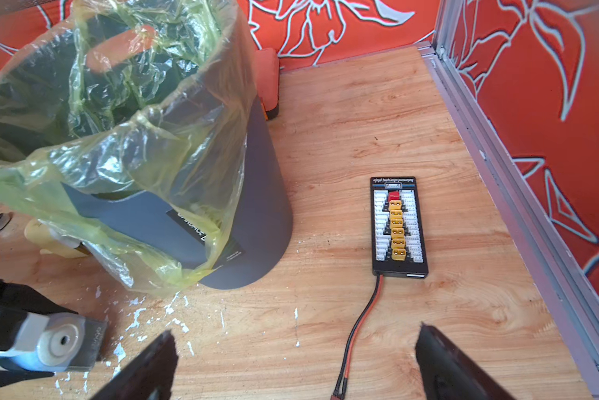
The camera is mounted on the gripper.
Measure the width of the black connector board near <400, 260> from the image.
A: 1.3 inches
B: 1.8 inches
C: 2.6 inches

C: 2.6 inches

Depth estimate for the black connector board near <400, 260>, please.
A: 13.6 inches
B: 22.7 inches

A: 13.6 inches

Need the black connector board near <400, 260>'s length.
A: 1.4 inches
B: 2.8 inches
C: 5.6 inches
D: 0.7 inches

C: 5.6 inches

